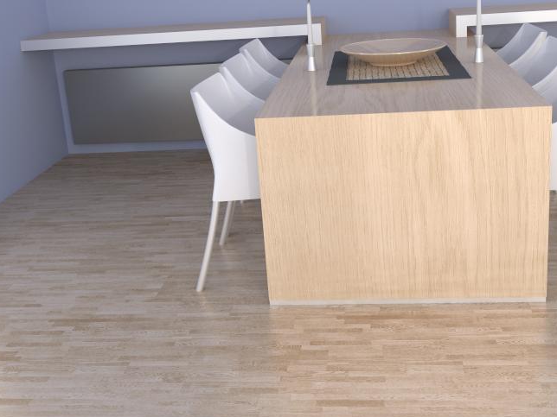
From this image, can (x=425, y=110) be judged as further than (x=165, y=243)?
No

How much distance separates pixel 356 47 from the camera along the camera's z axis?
371 centimetres

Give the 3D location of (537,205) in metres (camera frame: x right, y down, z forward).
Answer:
(0.89, -0.01, 2.65)

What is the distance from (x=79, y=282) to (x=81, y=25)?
238 cm

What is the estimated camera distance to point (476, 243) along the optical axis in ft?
8.93

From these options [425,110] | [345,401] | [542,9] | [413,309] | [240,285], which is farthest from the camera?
[542,9]

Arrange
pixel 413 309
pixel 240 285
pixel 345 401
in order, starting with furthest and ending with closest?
pixel 240 285 → pixel 413 309 → pixel 345 401

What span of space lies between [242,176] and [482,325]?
1014 mm

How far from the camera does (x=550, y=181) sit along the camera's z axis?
277cm

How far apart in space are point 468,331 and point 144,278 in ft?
4.42

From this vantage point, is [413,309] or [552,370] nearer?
[552,370]

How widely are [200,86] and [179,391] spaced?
1271 mm

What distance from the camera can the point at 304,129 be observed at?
2.65 meters

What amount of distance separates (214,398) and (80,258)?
4.51 ft

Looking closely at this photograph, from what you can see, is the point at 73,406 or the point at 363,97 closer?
the point at 73,406

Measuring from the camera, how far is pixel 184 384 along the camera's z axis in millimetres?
2424

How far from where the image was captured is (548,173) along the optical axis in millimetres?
2606

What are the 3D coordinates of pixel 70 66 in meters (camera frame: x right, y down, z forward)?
(-1.39, -0.95, 5.10)

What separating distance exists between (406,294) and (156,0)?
2.93m

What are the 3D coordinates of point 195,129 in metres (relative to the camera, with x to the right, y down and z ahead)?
(-0.55, -0.52, 5.06)

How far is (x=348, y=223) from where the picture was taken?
275 centimetres

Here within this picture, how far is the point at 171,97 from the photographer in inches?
197

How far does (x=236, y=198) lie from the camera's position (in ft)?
9.63
